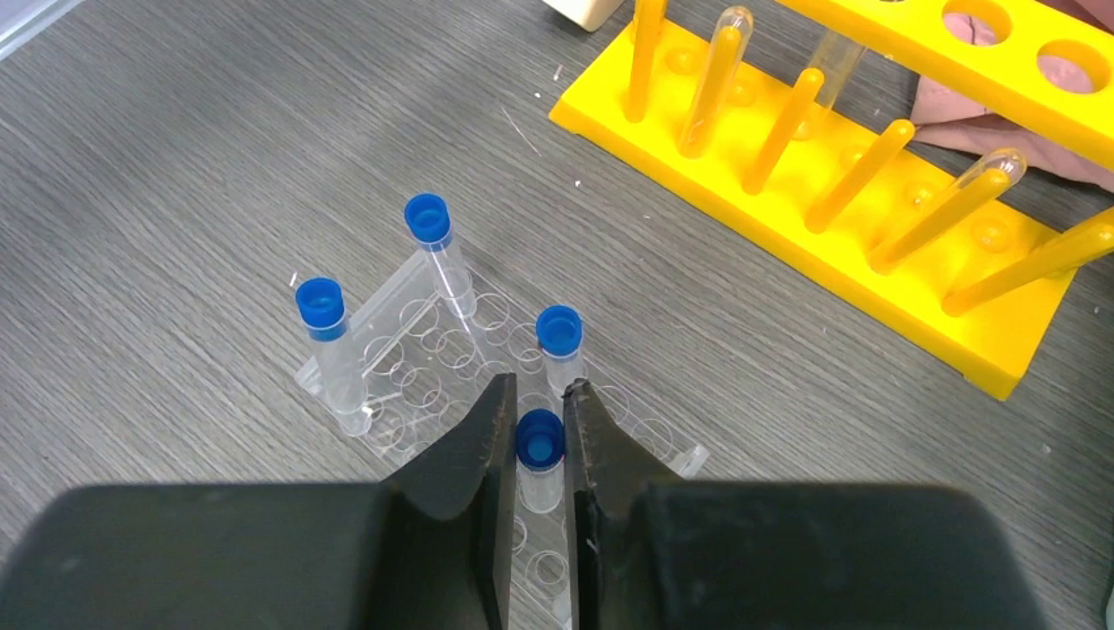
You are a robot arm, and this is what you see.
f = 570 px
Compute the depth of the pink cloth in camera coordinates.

About 26.2 centimetres from the camera.

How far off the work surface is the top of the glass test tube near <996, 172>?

Its top is 8.8 centimetres up.

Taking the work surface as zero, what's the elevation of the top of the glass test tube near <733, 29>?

It reaches 8.4 centimetres.

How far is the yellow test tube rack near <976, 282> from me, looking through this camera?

Maybe 21.4 centimetres.

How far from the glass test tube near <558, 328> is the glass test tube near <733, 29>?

About 12.4 centimetres apart.

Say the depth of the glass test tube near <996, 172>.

That's 17.3 centimetres.

